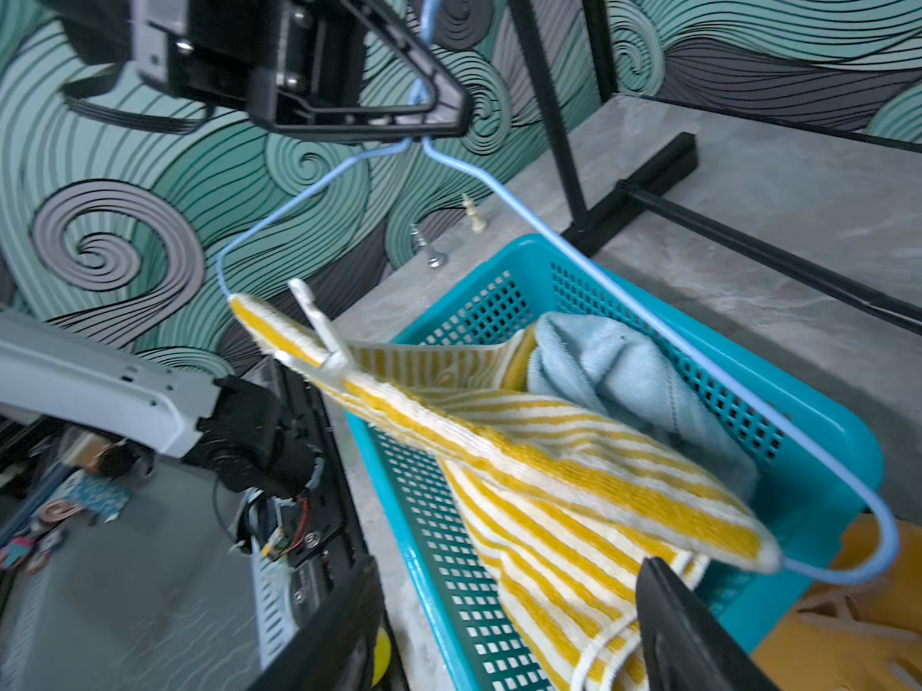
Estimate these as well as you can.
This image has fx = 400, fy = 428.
The lateral correction needed for the light-blue towel at pixel (596, 365) is to the right.
Measured at the fingertips, my distance to the yellow-and-white striped towel at pixel (577, 496) is 76 mm.
The remaining forward travel before the fingers are even with the light-blue towel at pixel (596, 365) is 216 mm.
